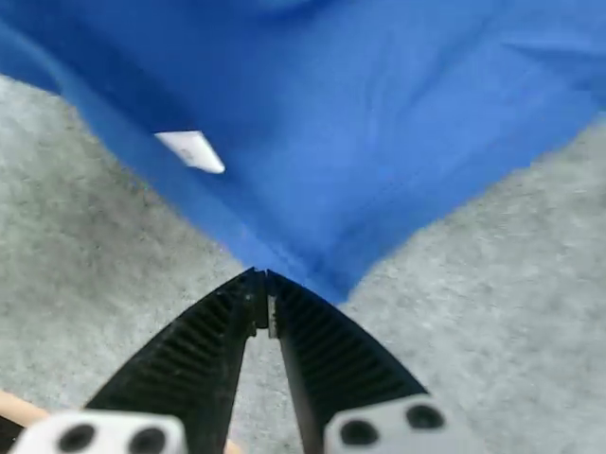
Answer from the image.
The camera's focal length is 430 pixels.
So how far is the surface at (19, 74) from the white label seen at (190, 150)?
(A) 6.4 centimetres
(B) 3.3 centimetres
(A) 6.4 centimetres

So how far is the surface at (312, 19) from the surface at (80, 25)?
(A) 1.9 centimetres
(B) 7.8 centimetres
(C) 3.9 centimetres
(B) 7.8 centimetres

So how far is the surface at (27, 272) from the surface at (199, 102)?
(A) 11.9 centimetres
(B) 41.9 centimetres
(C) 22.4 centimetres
(A) 11.9 centimetres

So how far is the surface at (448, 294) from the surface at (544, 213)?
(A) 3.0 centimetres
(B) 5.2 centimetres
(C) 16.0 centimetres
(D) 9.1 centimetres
(B) 5.2 centimetres

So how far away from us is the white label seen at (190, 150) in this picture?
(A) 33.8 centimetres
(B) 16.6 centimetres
(B) 16.6 centimetres

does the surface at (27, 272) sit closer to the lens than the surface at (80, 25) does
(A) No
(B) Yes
(A) No

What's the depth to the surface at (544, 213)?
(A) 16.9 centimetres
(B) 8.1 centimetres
(A) 16.9 centimetres

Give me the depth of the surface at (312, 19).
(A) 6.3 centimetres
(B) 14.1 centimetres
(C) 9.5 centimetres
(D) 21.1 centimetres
(B) 14.1 centimetres

